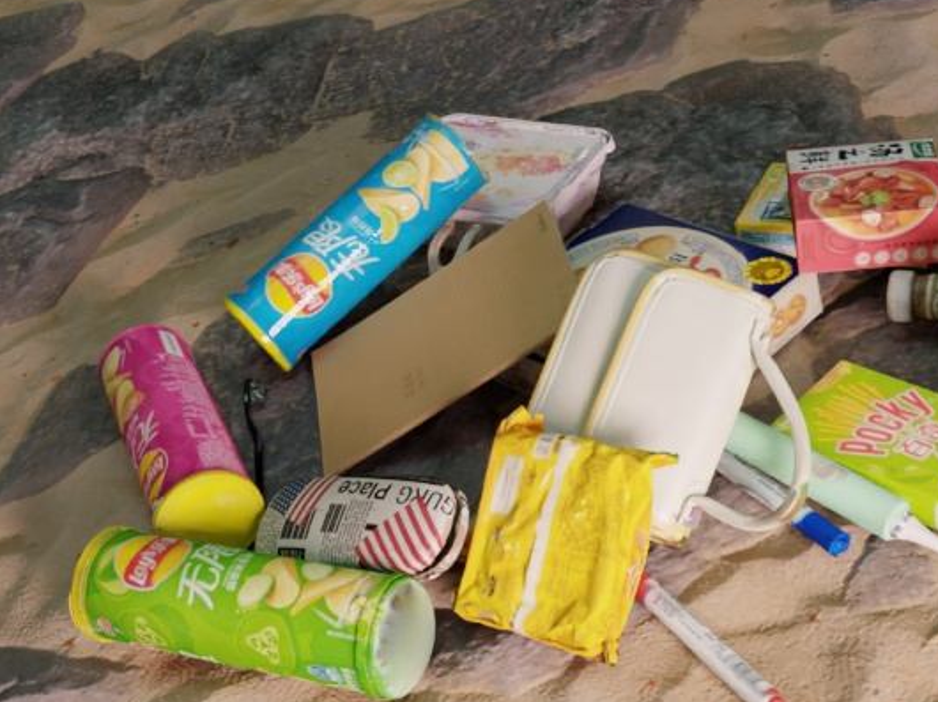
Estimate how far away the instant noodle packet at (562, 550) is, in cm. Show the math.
Edges: (590, 439), (528, 638)
Physical span parallel to the image plane ~ 11.9 cm
Span in pixels = sqrt((590 - 528)**2 + (638 - 439)**2) = 208 px
Focal length ~ 1620 px
Distance = focal length * physical span / span in pixels = 1620 * 11.9 / 208 = 92.7 cm
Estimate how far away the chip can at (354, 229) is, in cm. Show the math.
Edges: (254, 339), (464, 143)
Physical span parallel to the image plane ~ 21.3 cm
Span in pixels = sqrt((464 - 254)**2 + (339 - 143)**2) = 287 px
Distance = focal length * physical span / span in pixels = 1620 * 21.3 / 287 = 120.2 cm
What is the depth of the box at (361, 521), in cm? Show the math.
Edges: (267, 503), (466, 537)
Physical span parallel to the image plane ~ 12.2 cm
Span in pixels = sqrt((466 - 267)**2 + (537 - 503)**2) = 202 px
Distance = focal length * physical span / span in pixels = 1620 * 12.2 / 202 = 97.8 cm
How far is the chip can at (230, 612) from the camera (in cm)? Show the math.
Edges: (73, 571), (435, 642)
Physical span parallel to the image plane ~ 21.6 cm
Span in pixels = sqrt((435 - 73)**2 + (642 - 571)**2) = 369 px
Distance = focal length * physical span / span in pixels = 1620 * 21.6 / 369 = 94.8 cm
